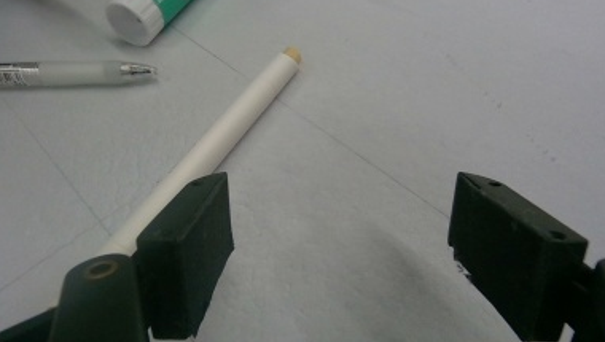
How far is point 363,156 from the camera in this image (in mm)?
150

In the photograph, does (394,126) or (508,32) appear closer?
(394,126)

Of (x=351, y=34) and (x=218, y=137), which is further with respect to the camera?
(x=351, y=34)

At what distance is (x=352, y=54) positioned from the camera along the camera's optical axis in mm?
190

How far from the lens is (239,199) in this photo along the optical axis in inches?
5.46

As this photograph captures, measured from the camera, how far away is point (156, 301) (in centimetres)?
6.7

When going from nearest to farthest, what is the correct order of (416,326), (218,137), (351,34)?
(416,326)
(218,137)
(351,34)

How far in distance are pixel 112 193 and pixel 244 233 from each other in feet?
0.190

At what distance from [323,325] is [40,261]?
10.3 cm

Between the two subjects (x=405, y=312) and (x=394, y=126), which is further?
(x=394, y=126)

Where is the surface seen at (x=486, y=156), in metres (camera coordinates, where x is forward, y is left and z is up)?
(0.150, -0.081, 0.006)

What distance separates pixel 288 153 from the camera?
0.496 ft

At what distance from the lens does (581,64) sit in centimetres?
18.4

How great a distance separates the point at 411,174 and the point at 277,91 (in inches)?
2.86

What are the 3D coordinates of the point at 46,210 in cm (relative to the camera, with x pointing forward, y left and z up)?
(13.7, 10.0, -1.6)

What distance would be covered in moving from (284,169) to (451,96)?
0.305 feet

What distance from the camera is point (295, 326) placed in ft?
0.366

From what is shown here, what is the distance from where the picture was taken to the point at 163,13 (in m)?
0.190

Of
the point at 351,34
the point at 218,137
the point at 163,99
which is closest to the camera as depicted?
the point at 218,137

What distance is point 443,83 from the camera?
0.176 meters

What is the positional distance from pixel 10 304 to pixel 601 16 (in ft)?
1.074

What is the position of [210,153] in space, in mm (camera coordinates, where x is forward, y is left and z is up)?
(139, 36, 7)

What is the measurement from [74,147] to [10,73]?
0.192ft
